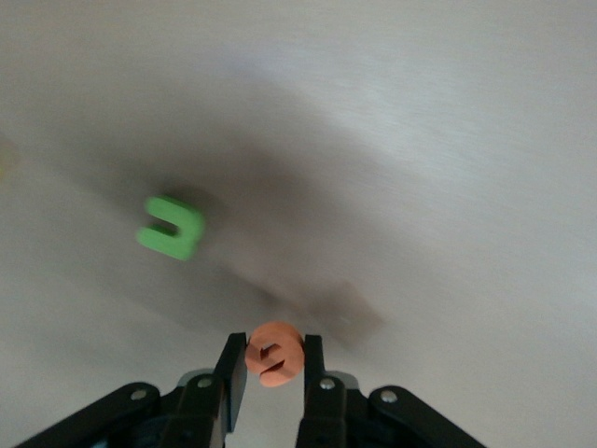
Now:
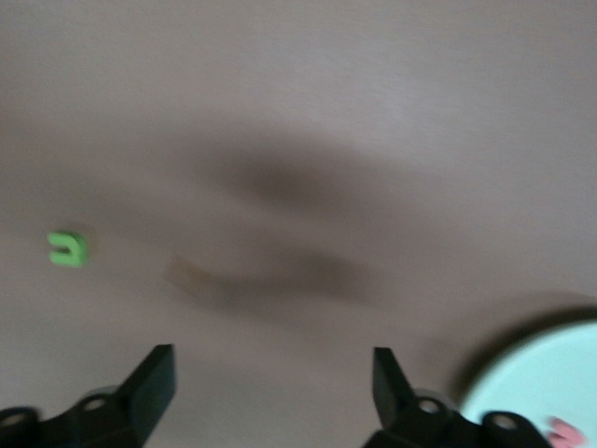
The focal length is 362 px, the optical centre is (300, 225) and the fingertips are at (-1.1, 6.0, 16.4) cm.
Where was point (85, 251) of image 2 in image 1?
[199, 236]
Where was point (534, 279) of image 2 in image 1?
out of view
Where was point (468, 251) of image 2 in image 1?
out of view
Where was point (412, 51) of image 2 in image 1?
out of view
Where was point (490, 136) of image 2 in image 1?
out of view
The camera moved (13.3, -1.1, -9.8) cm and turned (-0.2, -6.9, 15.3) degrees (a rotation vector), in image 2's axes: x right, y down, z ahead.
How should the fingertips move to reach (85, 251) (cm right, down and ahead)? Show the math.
In image 1: (199, 236)
Lens distortion: small
With the camera's turn undone = (199, 236) rotated by (0.2, 6.9, -15.3) degrees = (250, 254)
Shift in x = 250 − 85 = 165 px
Pixels from centre = 250 − 300 = -50 px
Depth = (focal length × move right − pixels from centre × move ahead) ÷ shift = (362 × 13.3 − (-50) × (-9.8)) ÷ 165 = (4814.6 − 490) ÷ 165 = 4324.6 ÷ 165 = 26.2 cm
Right of the camera = (x − centre x) × depth ÷ focal length = (85 − 300) × 26.2 ÷ 362 = -15.6 cm
Down from the camera = (y − centre y) × depth ÷ focal length = (251 − 225) × 26.2 ÷ 362 = 1.9 cm
Offset = (right, down, depth) − fingertips = (-15.6, 1.9, 26.2) − (-1.1, 6.0, 16.4) = (-14.5, -4.1, 9.8) cm
Between the fingers? no
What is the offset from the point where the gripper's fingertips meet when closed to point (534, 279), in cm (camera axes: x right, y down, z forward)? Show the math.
In image 1: out of view, so can't triangulate
Depth by eye ≈ 24.6 cm
Right of the camera = (x − centre x) × depth ÷ focal length = (534 − 300) × 24.6 ÷ 362 = 15.9 cm
Down from the camera = (y − centre y) × depth ÷ focal length = (279 − 225) × 24.6 ÷ 362 = 3.7 cm
Offset = (right, down, depth) − fingertips = (15.9, 3.7, 24.6) − (-1.1, 6.0, 16.4) = (17.0, -2.3, 8.2) cm
Between the fingers? no
